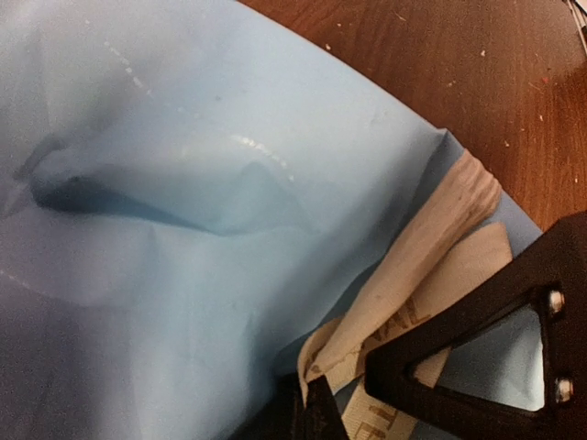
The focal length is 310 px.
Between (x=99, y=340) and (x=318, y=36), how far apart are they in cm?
16.8

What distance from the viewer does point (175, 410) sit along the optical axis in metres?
0.079

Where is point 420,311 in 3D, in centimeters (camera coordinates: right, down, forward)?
(3.9, 2.7, 9.3)

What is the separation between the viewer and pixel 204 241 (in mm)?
100

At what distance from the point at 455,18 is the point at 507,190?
0.452 feet

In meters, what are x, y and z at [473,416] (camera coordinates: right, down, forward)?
(0.044, 0.048, 0.061)

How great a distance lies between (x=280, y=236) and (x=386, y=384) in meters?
0.059

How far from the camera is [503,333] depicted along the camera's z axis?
0.093m

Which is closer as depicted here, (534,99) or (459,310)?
(459,310)

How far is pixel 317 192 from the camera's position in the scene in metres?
0.104

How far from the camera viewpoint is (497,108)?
0.522 feet

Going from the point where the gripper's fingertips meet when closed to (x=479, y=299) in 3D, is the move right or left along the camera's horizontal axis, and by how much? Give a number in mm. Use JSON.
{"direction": "right", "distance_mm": 46}

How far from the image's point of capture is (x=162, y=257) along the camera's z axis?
96mm

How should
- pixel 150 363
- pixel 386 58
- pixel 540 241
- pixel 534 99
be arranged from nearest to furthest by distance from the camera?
pixel 540 241 → pixel 150 363 → pixel 386 58 → pixel 534 99

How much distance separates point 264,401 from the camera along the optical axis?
90mm

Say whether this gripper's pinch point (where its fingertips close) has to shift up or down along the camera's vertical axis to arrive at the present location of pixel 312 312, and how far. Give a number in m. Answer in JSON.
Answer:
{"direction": "up", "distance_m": 0.026}

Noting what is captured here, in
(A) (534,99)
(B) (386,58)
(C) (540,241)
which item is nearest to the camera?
(C) (540,241)

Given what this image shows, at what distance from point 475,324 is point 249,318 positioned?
0.220 ft

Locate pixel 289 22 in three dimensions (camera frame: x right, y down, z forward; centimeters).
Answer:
(-0.6, -11.0, 13.9)

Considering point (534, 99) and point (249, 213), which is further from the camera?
point (534, 99)

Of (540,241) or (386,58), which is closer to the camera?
(540,241)

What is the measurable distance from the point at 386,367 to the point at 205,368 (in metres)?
0.056

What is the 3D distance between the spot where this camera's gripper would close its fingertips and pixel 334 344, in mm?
21

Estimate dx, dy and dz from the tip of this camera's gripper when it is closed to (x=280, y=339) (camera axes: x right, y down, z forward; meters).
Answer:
(-0.008, -0.017, 0.002)

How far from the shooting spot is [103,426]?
0.073 m

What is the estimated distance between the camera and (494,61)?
0.564 ft
